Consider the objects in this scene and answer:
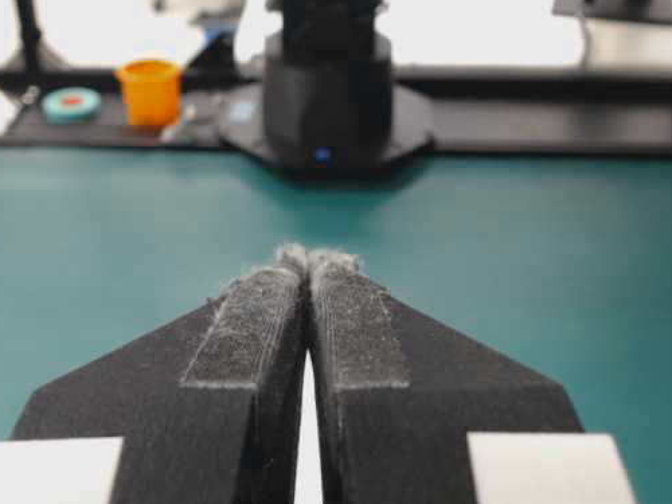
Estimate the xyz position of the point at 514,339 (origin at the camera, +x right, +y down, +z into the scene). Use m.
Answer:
(0.120, 0.059, 0.594)

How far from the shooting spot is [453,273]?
656 mm

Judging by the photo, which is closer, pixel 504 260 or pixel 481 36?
pixel 504 260

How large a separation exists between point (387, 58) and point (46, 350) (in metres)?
0.376

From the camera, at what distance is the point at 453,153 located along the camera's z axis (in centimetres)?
81.8

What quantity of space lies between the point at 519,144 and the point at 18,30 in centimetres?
53.3

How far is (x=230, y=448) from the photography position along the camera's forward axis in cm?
7.9

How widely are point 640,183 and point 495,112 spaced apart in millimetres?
171

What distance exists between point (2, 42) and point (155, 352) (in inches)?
40.44

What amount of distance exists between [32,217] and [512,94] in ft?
1.660

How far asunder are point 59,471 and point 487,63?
939 mm

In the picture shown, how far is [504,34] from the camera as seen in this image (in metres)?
1.080

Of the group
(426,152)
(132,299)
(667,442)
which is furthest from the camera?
(426,152)

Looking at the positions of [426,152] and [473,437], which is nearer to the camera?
[473,437]

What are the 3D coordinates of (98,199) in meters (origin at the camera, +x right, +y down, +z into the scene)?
(-0.199, -0.044, 0.730)

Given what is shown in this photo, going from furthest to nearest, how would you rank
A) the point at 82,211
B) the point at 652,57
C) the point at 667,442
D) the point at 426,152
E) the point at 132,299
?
the point at 652,57 > the point at 426,152 > the point at 82,211 > the point at 132,299 > the point at 667,442

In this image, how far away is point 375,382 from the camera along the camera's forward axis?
0.088 metres

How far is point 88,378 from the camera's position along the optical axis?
0.290 feet

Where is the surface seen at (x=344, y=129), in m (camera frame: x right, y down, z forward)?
(0.007, -0.105, 0.751)

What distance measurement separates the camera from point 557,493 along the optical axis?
7.7 cm

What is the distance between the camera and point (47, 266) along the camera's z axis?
25.43 inches

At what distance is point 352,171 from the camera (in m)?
0.744

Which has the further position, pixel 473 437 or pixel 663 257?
pixel 663 257
